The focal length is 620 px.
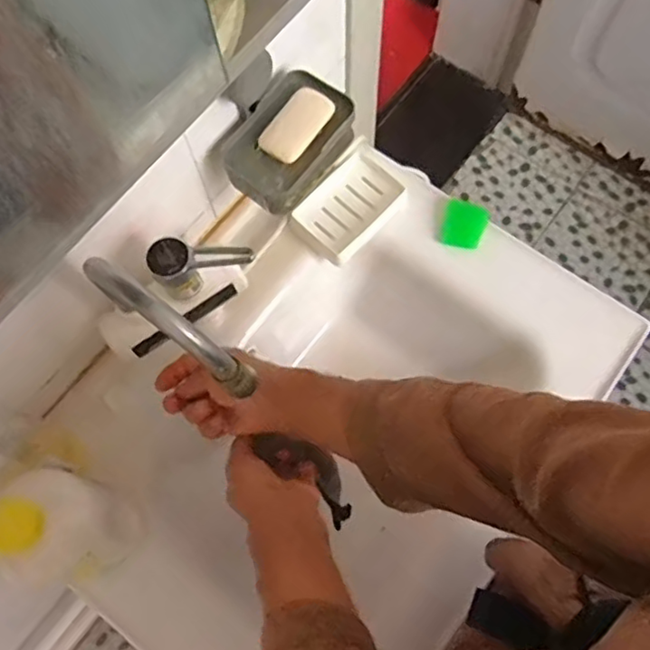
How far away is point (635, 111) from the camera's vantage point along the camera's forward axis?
1449 mm

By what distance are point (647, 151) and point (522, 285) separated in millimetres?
1072

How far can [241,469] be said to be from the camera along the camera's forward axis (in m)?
0.54

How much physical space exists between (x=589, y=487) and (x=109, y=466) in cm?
47.7

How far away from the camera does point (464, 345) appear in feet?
2.48

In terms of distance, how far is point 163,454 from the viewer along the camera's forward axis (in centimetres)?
66.6

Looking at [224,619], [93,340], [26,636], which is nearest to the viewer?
[224,619]

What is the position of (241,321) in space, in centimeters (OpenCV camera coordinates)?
(-10.5, -0.4, 77.1)

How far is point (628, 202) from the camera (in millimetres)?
1627

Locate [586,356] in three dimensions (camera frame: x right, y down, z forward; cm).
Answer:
(29.6, 3.5, 69.9)

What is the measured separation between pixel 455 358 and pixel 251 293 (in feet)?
0.88

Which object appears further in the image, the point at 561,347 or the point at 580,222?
the point at 580,222

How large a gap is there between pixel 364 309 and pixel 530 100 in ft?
3.83

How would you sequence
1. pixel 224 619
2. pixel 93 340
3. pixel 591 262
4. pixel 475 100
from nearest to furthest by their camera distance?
pixel 224 619
pixel 93 340
pixel 591 262
pixel 475 100

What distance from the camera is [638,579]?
1.160 ft

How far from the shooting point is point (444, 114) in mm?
1896

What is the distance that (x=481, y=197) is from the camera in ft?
5.42

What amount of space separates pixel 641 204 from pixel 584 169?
171 mm

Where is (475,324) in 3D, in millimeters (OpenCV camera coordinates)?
(180, -1, 736)

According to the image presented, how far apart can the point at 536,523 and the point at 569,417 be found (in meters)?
0.07

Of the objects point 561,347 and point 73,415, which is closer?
point 73,415

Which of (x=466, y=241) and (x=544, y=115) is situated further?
(x=544, y=115)

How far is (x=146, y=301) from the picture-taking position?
1.428 feet
